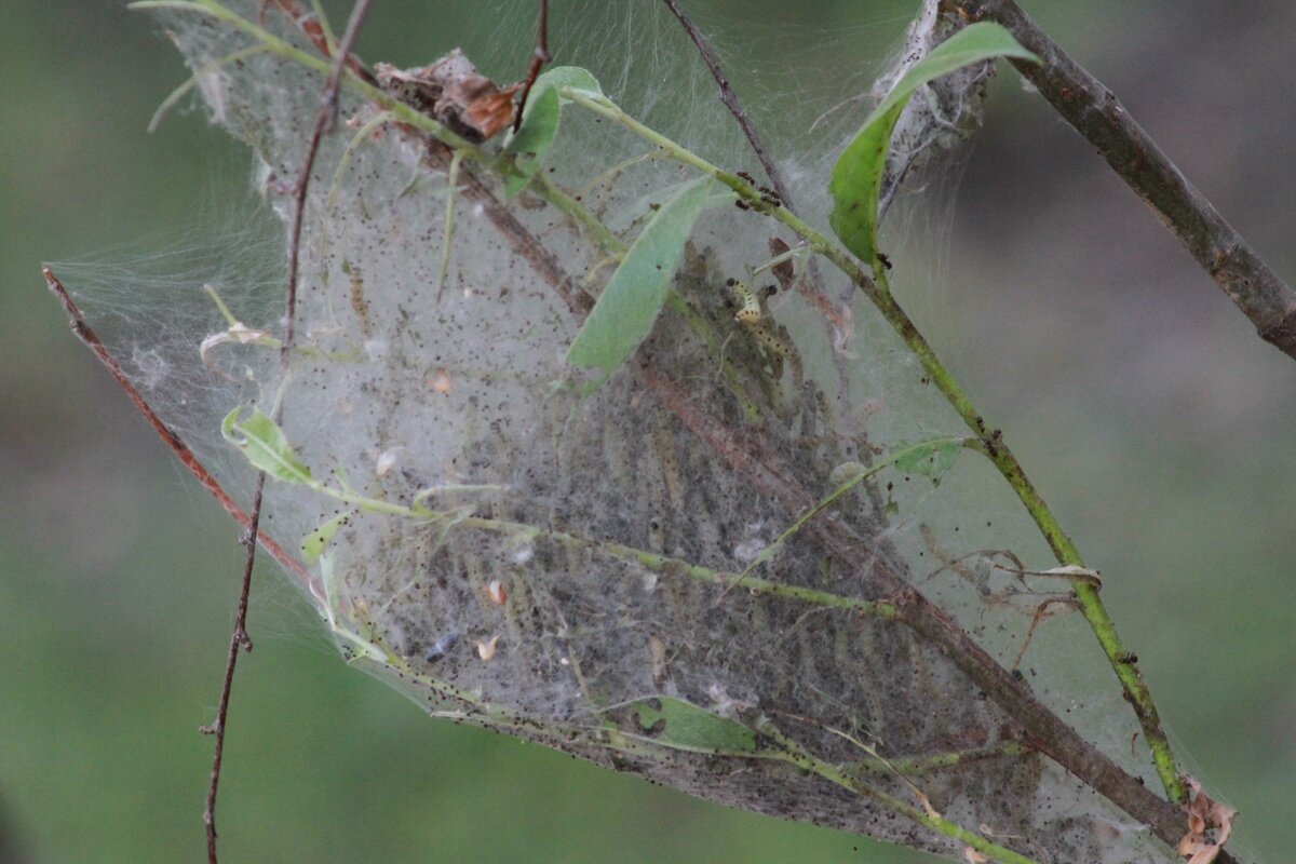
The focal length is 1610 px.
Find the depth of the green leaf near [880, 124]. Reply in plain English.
The green leaf near [880, 124] appears at a camera distance of 13.4 inches.

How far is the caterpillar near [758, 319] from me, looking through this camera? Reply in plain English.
The distance from the camera to the caterpillar near [758, 319] is 14.9 inches.

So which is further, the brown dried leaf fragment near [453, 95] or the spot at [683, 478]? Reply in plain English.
Of the two, the brown dried leaf fragment near [453, 95] and the spot at [683, 478], the farther is the spot at [683, 478].

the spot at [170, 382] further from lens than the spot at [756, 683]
yes

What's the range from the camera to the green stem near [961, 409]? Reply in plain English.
The estimated depth of the green stem near [961, 409] from the camera is 14.7 inches.

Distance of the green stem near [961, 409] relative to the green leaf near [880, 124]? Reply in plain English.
Measured in 3D, the distance from the green leaf near [880, 124] to the green stem near [961, 409] is 2.9 inches.

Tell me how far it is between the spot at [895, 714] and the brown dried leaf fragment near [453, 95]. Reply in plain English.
distance from the spot at [895, 714] to the brown dried leaf fragment near [453, 95] is roughly 7.2 inches

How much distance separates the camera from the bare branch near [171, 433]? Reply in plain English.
The bare branch near [171, 433] has a depth from the camera of 16.4 inches.

